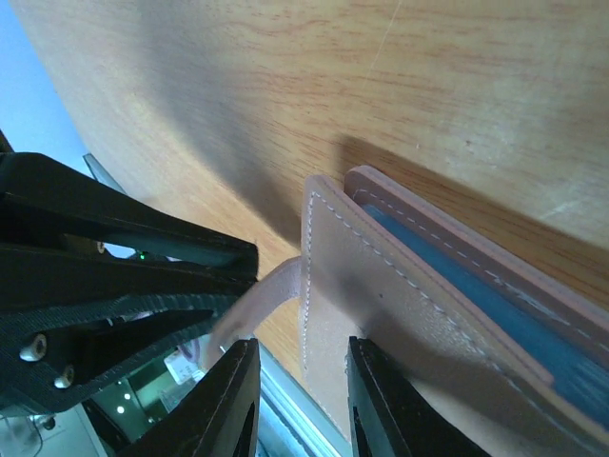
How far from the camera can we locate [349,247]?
0.079 meters

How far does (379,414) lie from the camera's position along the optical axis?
0.064 meters

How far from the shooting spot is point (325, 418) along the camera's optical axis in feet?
0.797

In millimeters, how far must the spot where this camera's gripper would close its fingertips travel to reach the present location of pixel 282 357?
143

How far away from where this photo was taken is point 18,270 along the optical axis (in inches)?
3.48

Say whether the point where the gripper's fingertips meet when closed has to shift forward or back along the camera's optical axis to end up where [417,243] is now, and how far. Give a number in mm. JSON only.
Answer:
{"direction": "back", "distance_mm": 22}

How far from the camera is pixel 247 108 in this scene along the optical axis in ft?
0.363

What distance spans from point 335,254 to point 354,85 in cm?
3.7

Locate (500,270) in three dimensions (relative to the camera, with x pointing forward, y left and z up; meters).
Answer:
(0.062, -0.033, -0.007)

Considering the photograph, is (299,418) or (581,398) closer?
(581,398)

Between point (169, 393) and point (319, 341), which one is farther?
point (169, 393)

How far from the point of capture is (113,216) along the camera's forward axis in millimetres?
110

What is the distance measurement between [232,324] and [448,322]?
0.060 meters

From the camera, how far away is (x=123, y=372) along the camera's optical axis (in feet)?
0.395

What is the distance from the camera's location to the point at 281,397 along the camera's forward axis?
288 millimetres

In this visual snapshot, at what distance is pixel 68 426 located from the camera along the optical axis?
849 mm

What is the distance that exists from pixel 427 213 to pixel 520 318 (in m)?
0.023

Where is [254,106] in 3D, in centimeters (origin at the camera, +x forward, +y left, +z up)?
(10.7, 1.4, 3.4)

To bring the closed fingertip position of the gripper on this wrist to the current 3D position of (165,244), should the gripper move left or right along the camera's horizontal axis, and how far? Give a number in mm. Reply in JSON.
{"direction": "left", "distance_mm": 43}

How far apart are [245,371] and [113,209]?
0.214 feet

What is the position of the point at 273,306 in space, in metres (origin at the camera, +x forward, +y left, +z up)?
(0.111, 0.008, -0.024)

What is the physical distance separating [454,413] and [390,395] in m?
0.017

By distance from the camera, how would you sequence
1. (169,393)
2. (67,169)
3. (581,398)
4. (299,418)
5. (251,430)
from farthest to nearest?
(169,393)
(299,418)
(67,169)
(251,430)
(581,398)

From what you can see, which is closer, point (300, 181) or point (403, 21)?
point (403, 21)

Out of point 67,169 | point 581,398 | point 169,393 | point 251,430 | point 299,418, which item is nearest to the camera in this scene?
point 581,398

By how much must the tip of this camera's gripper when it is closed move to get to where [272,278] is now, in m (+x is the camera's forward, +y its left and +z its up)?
(0.013, 0.009, 0.019)

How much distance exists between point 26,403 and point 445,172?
0.433 ft
